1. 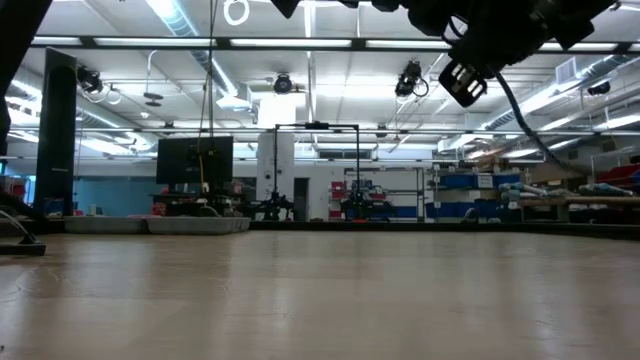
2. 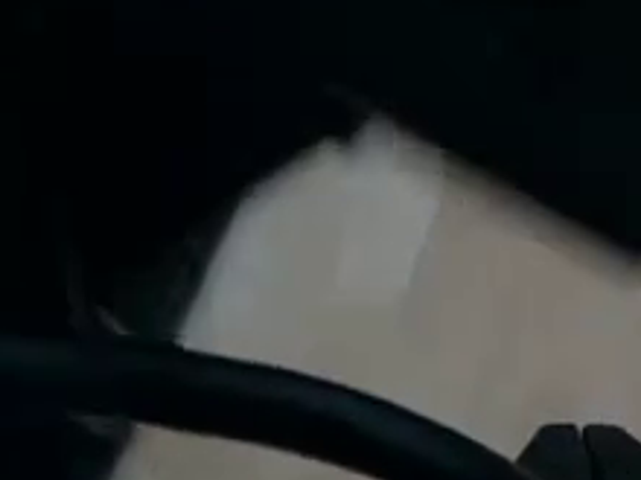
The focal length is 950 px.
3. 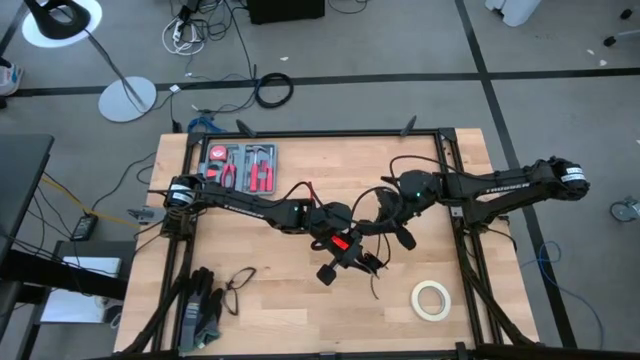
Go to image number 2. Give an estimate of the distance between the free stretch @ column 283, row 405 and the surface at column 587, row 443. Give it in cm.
4.0 cm.
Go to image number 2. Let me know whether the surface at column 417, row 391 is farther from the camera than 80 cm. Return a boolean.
False
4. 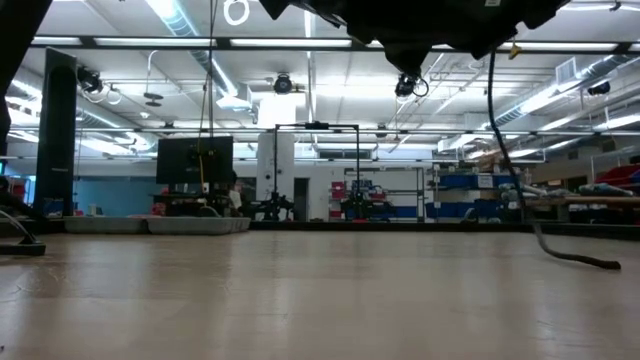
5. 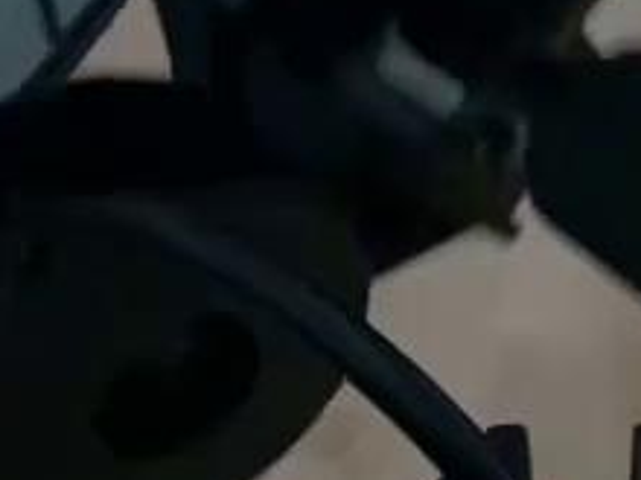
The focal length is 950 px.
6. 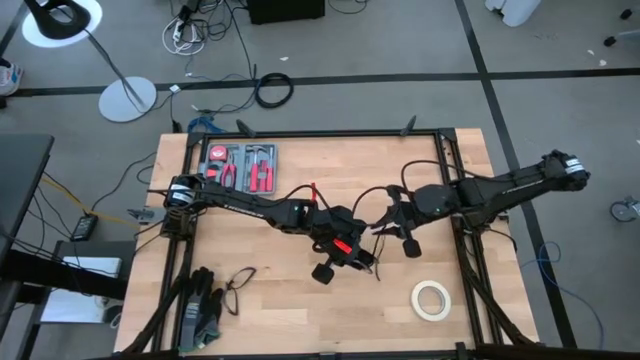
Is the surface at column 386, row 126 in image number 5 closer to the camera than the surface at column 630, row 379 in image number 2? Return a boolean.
True
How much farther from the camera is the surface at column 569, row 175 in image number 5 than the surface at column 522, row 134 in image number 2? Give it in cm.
4.6 cm.
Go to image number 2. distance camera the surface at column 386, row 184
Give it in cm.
46.8 cm.
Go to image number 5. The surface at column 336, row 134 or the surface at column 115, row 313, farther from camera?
The surface at column 336, row 134.
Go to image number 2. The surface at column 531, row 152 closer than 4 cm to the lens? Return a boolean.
False
